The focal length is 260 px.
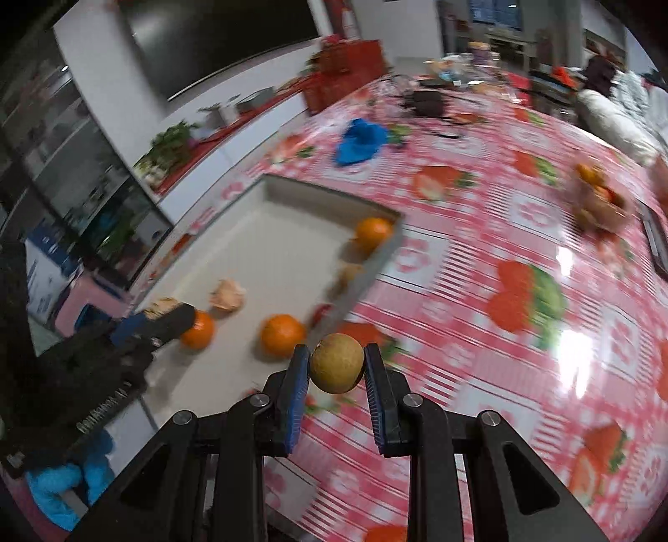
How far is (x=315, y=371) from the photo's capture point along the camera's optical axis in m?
0.10

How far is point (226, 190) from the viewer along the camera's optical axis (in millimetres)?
316

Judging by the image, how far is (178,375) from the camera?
0.21 m

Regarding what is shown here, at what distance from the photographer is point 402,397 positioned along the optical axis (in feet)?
0.25

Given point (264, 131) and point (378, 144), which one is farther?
point (264, 131)

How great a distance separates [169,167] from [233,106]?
67.9 cm

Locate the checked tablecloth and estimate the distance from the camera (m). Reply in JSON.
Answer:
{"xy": [480, 291], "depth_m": 0.194}

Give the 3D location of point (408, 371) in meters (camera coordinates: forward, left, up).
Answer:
(0.176, -0.052, -0.064)

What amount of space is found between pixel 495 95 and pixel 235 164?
1.57 meters

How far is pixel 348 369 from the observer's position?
100mm

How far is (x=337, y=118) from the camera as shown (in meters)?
0.42

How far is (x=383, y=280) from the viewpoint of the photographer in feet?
0.73

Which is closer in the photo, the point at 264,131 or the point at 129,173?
the point at 129,173

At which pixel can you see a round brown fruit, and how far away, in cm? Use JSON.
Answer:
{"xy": [337, 363], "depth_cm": 10.0}

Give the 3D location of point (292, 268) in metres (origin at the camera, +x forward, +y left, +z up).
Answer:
(0.251, 0.043, 0.016)

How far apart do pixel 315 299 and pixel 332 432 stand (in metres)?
0.11

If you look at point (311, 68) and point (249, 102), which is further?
point (311, 68)

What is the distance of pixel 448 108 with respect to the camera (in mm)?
406

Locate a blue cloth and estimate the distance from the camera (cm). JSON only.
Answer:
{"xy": [361, 139], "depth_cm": 35.1}

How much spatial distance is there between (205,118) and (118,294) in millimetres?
1332
